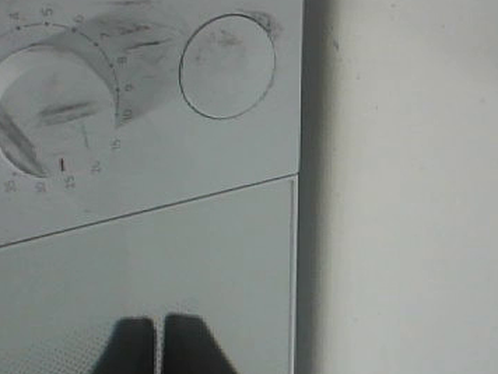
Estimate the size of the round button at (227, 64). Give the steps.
Actual size ≈ 3.5 cm
Edge pixels: (227, 16), (227, 118)
Apparent size = 118 - 16 = 102 px
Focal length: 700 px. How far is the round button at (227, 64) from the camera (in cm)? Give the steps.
Distance from the camera = focal length × actual size / apparent size = 700 × 3.5 / 102 = 24.0 cm
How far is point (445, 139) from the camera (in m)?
0.207
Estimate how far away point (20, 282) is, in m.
0.239
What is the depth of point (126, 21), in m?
0.215
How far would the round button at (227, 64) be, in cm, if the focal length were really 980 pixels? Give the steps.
Distance from the camera = focal length × actual size / apparent size = 980 × 3.5 / 102 = 33.6 cm
